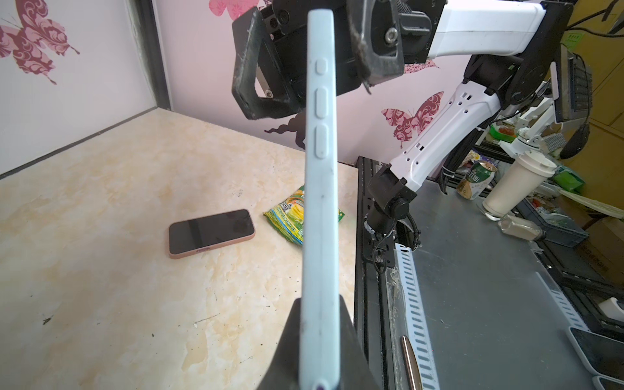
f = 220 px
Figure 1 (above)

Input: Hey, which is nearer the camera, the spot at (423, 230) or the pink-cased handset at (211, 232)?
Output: the pink-cased handset at (211, 232)
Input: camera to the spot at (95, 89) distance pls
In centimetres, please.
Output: 58.8 centimeters
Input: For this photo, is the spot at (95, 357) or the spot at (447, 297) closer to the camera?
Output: the spot at (95, 357)
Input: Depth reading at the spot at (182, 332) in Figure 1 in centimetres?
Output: 30.4 centimeters
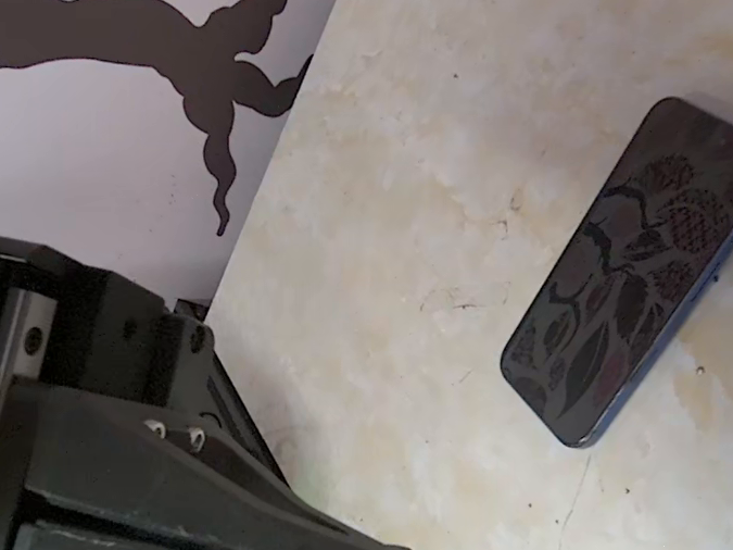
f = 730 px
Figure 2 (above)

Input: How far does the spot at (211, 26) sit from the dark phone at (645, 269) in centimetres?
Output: 46.7 centimeters
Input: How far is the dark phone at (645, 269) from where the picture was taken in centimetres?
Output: 33.2 centimeters
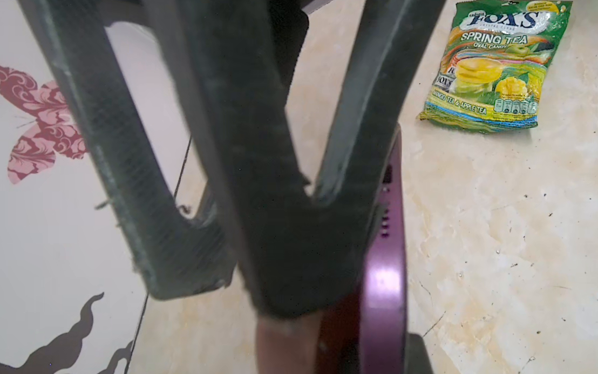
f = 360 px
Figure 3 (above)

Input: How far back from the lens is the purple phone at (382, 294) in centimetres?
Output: 6.6 centimeters
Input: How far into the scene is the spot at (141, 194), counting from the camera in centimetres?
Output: 8.1 centimeters
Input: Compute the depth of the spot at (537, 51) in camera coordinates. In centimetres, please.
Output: 30.6 centimeters
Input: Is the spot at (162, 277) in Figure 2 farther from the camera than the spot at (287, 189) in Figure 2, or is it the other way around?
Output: the spot at (162, 277) in Figure 2
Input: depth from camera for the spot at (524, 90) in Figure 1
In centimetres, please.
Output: 33.1 centimeters
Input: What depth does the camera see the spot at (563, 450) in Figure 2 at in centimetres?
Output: 34.9 centimeters
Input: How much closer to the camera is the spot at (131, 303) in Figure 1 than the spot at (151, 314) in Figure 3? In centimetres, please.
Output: 31.1 centimeters
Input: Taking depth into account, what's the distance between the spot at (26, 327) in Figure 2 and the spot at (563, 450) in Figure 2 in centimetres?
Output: 26.5 centimeters
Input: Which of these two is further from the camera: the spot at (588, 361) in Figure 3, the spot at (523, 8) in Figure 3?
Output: the spot at (523, 8) in Figure 3
